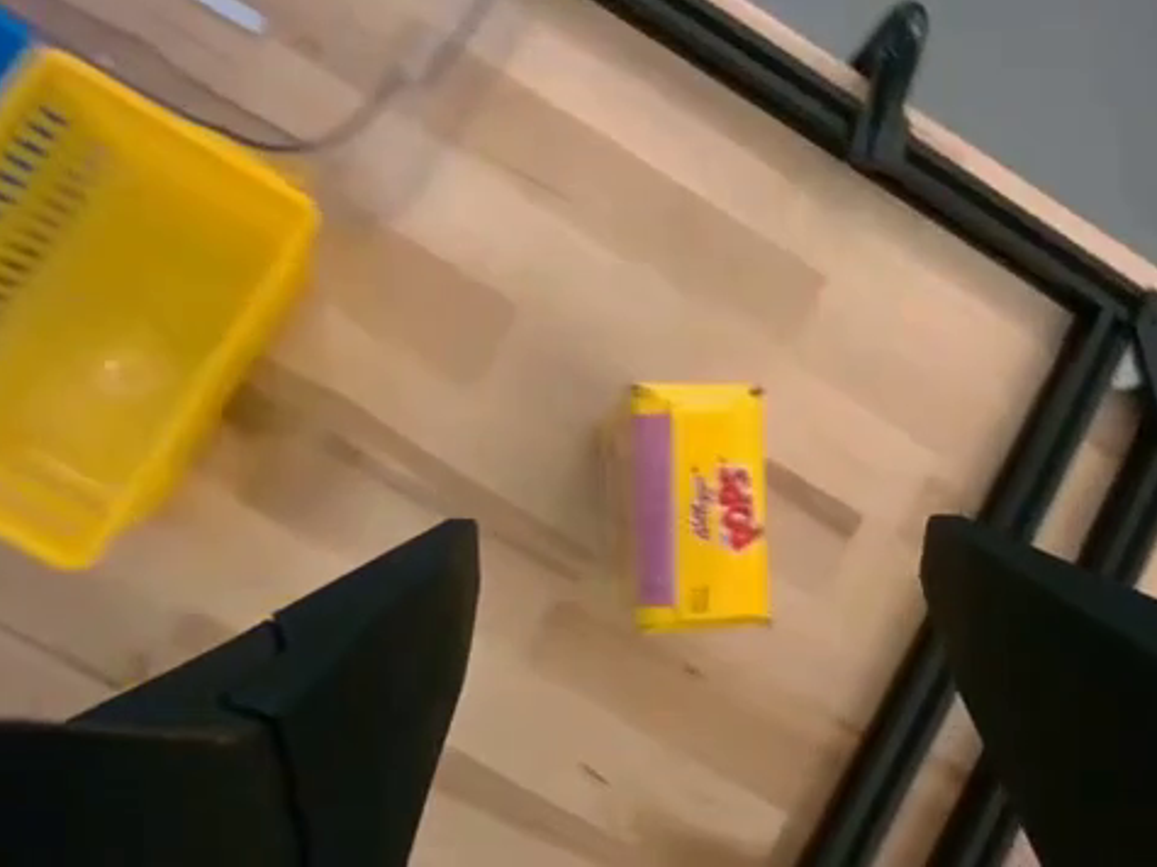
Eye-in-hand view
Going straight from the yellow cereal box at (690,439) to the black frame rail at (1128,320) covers 10.3 inches.
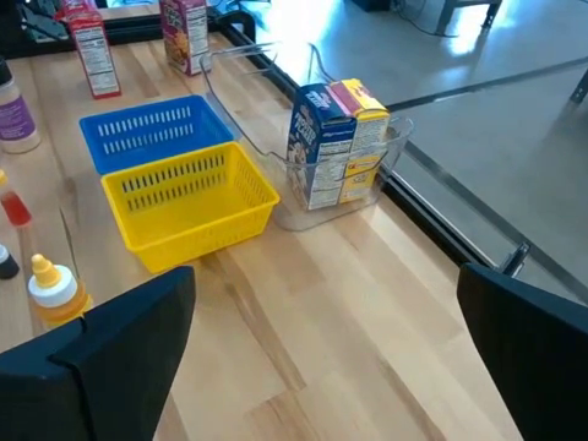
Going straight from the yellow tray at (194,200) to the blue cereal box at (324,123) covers 7.2 inches.
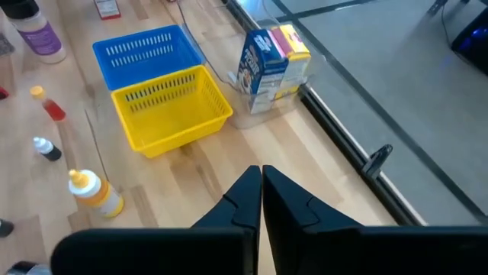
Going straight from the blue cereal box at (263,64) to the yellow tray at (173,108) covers 7.1 inches.
